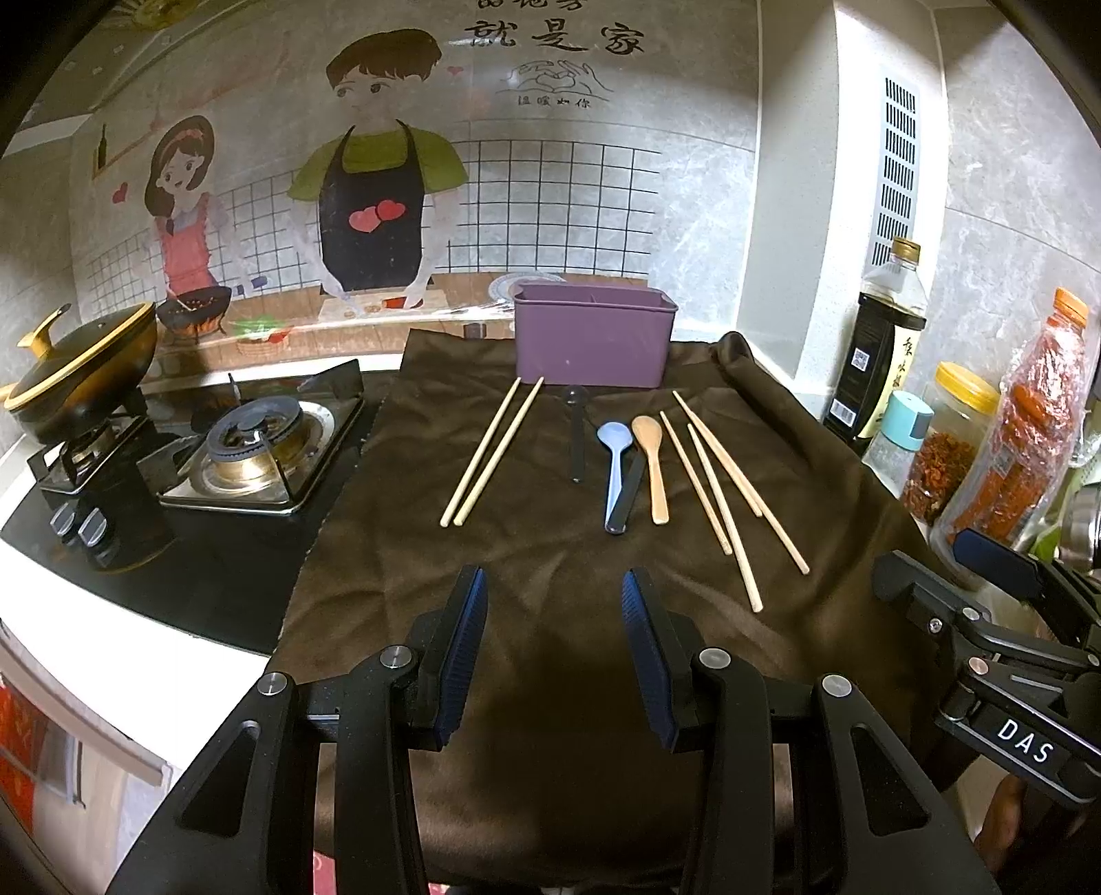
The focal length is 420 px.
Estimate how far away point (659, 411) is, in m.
0.457
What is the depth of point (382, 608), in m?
0.242
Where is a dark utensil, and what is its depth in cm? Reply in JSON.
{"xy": [575, 396], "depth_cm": 46.9}
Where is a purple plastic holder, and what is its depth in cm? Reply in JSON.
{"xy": [579, 334], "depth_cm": 46.3}
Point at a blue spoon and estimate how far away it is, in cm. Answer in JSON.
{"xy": [617, 436], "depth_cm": 39.3}
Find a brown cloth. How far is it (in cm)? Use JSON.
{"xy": [552, 784], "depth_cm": 16.2}
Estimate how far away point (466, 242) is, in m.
0.520
